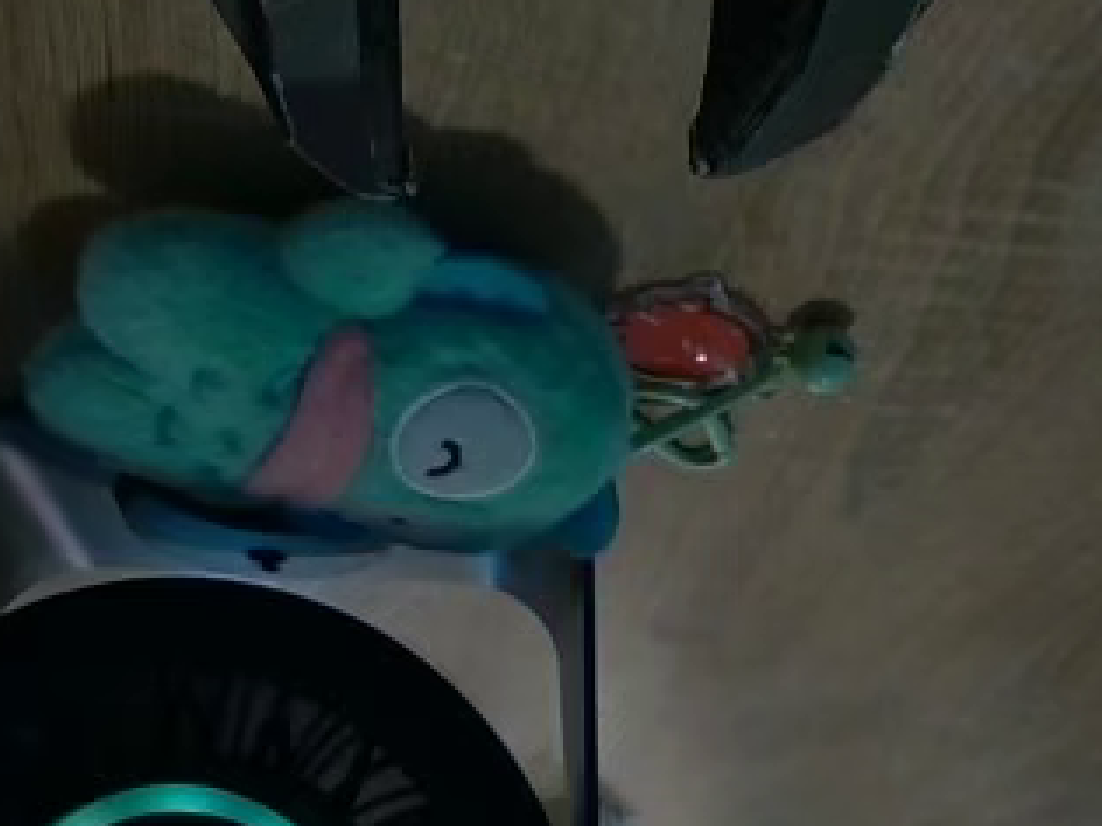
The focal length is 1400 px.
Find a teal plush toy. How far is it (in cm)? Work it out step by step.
Location: (327, 362)
Edges: (77, 300), (629, 427)
Size in pixels = √((629 − 77)² + (427 − 300)²) = 566 px
True size ≈ 9.4 cm
Depth = focal length × true size / size in pixels = 1400 × 9.4 / 566 = 23.3 cm
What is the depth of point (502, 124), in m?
0.223
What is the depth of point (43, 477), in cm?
29.0
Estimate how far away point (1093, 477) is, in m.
0.319
